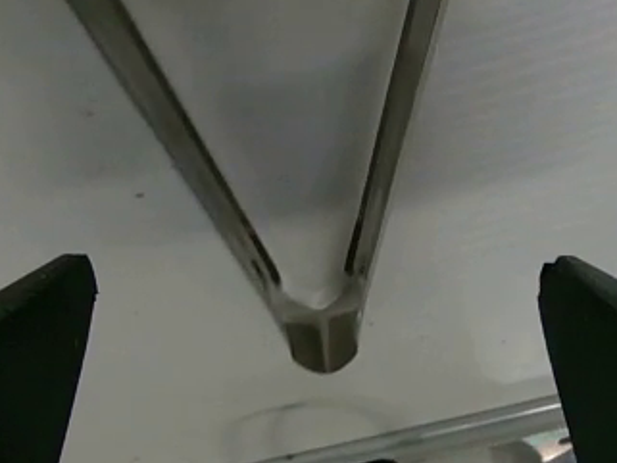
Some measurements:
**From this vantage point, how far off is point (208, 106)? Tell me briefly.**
It's roughly 18.8 cm from the lens.

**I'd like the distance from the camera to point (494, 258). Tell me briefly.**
Maybe 23.9 cm.

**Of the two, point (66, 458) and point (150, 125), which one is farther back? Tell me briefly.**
It's point (66, 458).

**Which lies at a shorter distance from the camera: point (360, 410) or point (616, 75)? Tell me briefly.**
Looks like point (616, 75).

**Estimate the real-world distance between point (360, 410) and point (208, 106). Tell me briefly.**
I get 16.1 cm.

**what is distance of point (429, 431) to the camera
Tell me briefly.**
That's 31.7 cm.

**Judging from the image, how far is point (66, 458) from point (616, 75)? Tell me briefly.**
approx 26.0 cm

